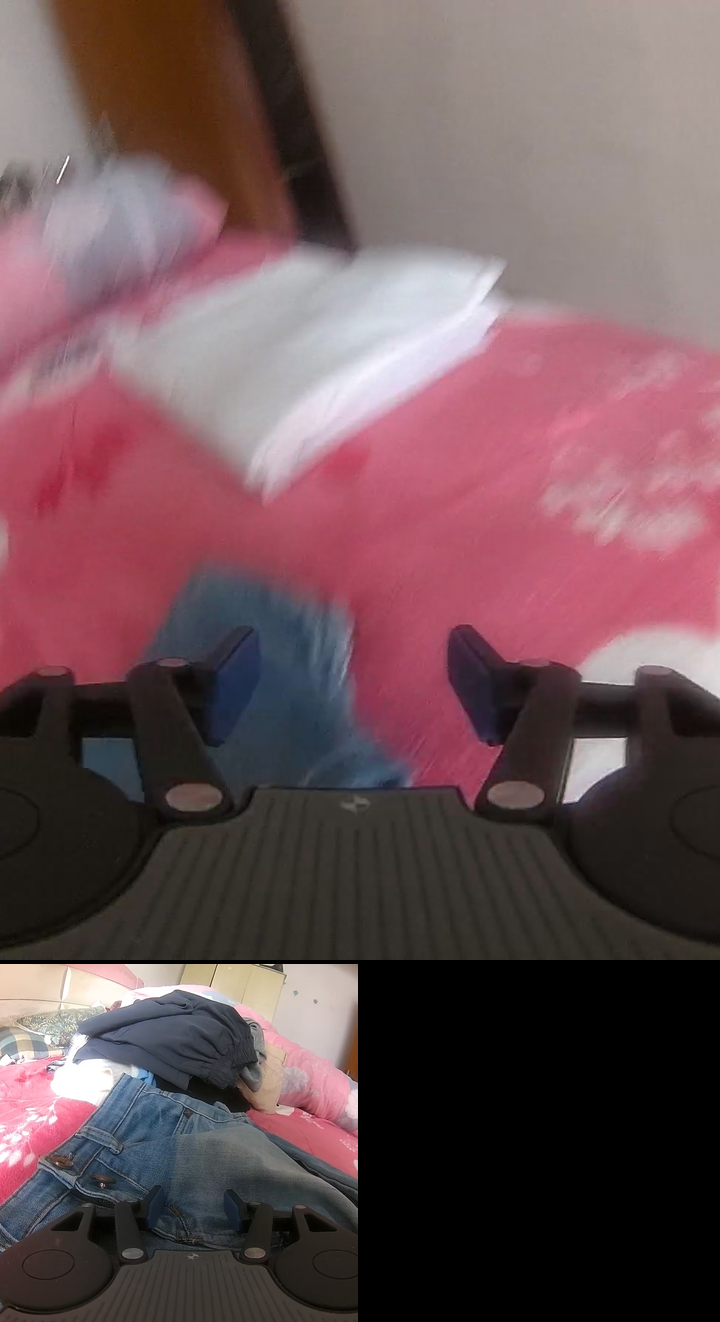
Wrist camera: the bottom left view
point 197,978 distance from viewpoint - 67 inches
sensor-to-point 264,1116 distance - 20 inches
camera range to point 198,1052 - 11 inches
est. distance point 197,978 to point 253,1255 - 96 inches
point 239,1060 camera depth - 13 inches
true distance point 198,1052 to point 89,1185 - 9 inches
